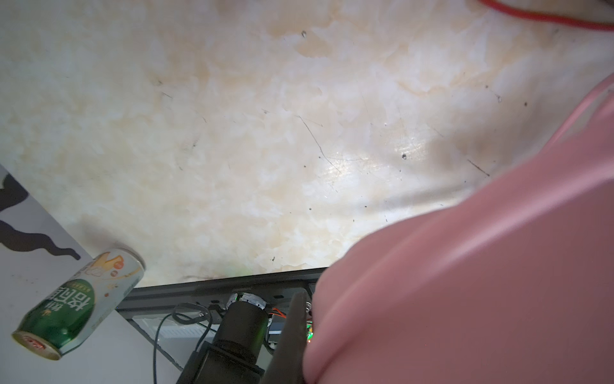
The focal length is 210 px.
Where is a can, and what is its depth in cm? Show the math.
Location: (58, 324)
Opposite edges: (64, 283), (98, 324)
Size in the image = sqrt((98 - 64)**2 + (324 - 283)**2) = 53 px
True size ~ 6.3 cm
Distance from the camera = focal length * true size / size in the image = 210 * 6.3 / 53 = 25.0 cm
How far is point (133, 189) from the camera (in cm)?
26.5
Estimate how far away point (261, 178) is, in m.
0.227
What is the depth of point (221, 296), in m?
0.334
